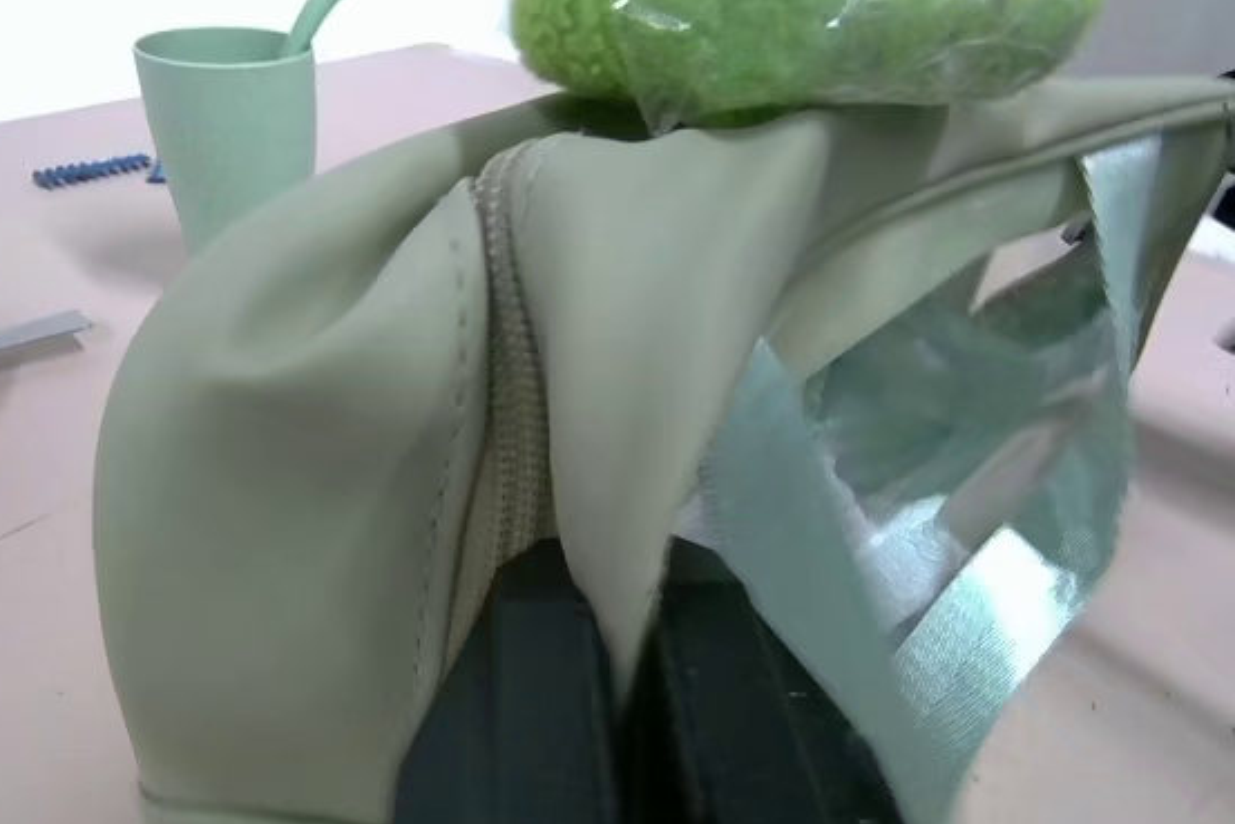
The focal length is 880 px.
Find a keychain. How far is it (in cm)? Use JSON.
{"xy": [791, 34], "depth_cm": 9.6}
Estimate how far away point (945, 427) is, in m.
0.184
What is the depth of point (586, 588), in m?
0.083
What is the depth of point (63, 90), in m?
0.591
